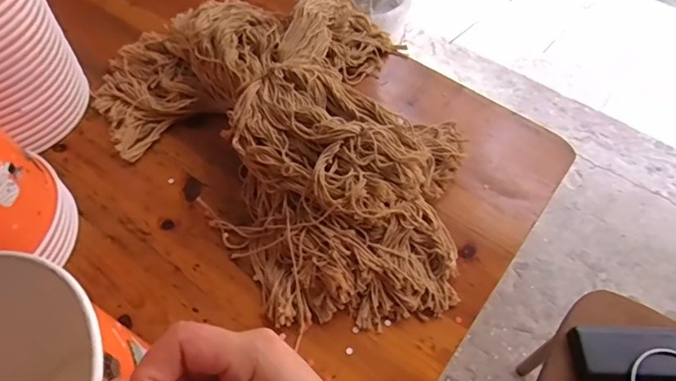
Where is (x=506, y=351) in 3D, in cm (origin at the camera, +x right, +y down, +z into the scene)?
(37.9, 36.1, 105.6)

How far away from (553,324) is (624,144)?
65.4cm

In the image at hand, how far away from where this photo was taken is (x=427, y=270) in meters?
0.400

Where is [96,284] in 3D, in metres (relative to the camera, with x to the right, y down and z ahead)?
(-0.203, 0.080, 0.404)

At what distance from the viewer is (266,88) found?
0.452m

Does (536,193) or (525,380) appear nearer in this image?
(536,193)

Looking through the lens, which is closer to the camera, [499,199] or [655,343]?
[499,199]

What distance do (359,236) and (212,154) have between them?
0.188 m

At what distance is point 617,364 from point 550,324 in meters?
0.465

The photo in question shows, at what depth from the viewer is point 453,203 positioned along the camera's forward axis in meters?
0.456

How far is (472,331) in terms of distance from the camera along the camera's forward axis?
3.583 feet

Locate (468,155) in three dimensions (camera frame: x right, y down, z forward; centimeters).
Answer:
(13.1, -3.5, 47.3)

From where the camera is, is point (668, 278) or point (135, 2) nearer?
point (135, 2)

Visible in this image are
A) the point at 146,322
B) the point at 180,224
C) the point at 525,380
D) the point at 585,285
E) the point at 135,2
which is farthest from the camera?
the point at 585,285

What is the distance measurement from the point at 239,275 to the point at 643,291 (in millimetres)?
1141

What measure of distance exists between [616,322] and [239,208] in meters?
0.601

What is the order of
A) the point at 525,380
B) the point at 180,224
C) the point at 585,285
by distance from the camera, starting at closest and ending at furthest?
the point at 180,224
the point at 525,380
the point at 585,285

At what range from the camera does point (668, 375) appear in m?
0.636

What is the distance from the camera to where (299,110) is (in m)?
0.422

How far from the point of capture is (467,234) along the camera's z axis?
0.439m

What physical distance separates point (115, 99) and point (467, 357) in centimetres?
88.7

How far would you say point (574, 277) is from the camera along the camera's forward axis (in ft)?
3.828

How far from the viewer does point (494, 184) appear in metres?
0.469
